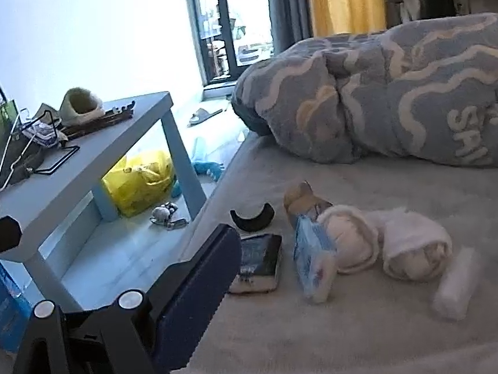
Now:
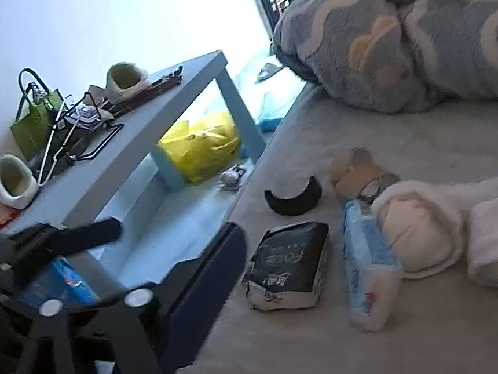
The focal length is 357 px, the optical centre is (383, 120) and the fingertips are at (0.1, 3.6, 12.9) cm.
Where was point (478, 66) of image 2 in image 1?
[395, 130]
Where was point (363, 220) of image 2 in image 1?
[312, 226]
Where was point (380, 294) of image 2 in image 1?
[325, 272]
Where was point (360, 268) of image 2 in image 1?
[312, 254]
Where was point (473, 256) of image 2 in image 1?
[387, 252]
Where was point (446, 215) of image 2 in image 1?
[368, 228]
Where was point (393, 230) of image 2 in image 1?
[333, 232]
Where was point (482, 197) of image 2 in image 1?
[393, 216]
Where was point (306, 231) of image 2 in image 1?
[265, 239]
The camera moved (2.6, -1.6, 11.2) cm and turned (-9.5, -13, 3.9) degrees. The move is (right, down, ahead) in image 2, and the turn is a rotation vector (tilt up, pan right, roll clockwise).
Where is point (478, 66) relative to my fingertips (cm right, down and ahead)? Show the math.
In image 1: (395, 130)
Lens distortion: small
Without the rotation = (395, 130) rotated by (9.5, 13, -3.9) degrees = (477, 66)
Disparity in x = 477 - 478 = -1 px, too small to triangulate
Depth ≈ 36.2 cm
Right of the camera ≈ 10.0 cm
Down from the camera ≈ -5.6 cm
From the fingertips = (right, down, depth) - fingertips = (10.0, -5.6, 36.2) - (0.1, 3.6, 12.9) = (9.9, -9.2, 23.3) cm
If I closed now, would that point be between the fingertips? no
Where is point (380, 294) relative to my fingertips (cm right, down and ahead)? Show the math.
In image 1: (325, 272)
Lens distortion: large, but it has little effect on this depth
Without the rotation = (325, 272) rotated by (9.5, 13, -3.9) degrees = (415, 206)
Disparity in y = 206 - 294 = -88 px
Pixels from centre = 206 - 120 = 86 px
Depth = (focal length · move down - pixels from centre · move ahead) / disparity = (357 · (-1.6) - 86 · 11.2) / (-88) = (-571.2 - 963.2) / (-88) = -1534.4 / (-88) = 17.4 cm
Right of the camera ≈ -0.2 cm
Down from the camera ≈ 9.3 cm
From the fingertips = (right, down, depth) - fingertips = (-0.2, 9.3, 17.4) - (0.1, 3.6, 12.9) = (-0.3, 5.7, 4.5) cm
If I closed now, would that point be between the fingertips? no
